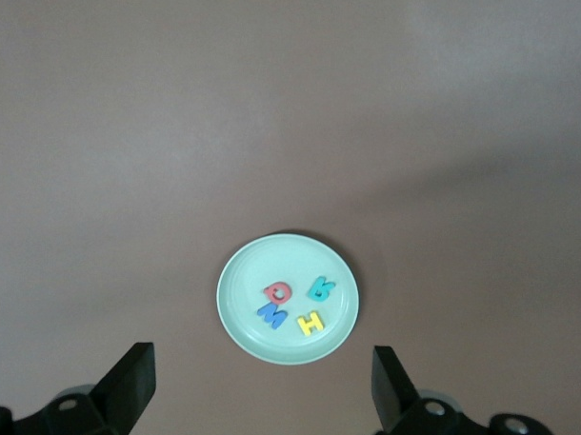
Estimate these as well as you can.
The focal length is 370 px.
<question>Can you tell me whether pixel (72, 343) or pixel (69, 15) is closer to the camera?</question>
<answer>pixel (69, 15)</answer>
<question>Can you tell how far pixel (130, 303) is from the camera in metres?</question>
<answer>around 0.558m</answer>
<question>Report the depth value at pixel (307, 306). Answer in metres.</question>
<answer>around 0.539m</answer>
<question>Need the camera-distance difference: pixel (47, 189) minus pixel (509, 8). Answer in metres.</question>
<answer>around 0.078m</answer>
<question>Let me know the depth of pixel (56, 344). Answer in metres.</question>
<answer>around 0.580m</answer>
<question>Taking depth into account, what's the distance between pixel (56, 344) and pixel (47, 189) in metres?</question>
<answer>around 0.250m</answer>
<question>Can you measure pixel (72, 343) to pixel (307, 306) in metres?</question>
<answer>around 0.380m</answer>
